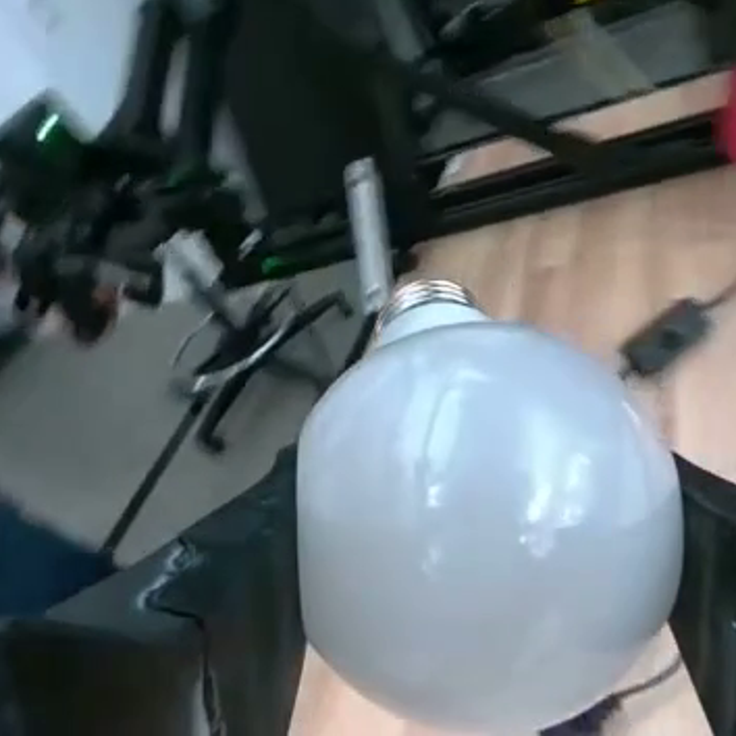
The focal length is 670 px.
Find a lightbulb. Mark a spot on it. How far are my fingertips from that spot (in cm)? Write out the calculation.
Where the fingertips would meet: at (489, 482), depth ≈ 10.9 cm
Lightbulb: at (487, 487), depth ≈ 8.3 cm
Forward = object depth − fingertip depth = 8.3 − 10.9 = -2.6 cm
Right of the fingertips ≈ -0.3 cm
Down from the fingertips ≈ -0.4 cm
Distance = √(forward² + right² + down²) = √((-2.6)² + (-0.3)² + (-0.4)²) = 2.6 cm
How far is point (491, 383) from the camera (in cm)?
8.7
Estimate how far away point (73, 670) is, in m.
0.041
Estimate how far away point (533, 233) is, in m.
0.648
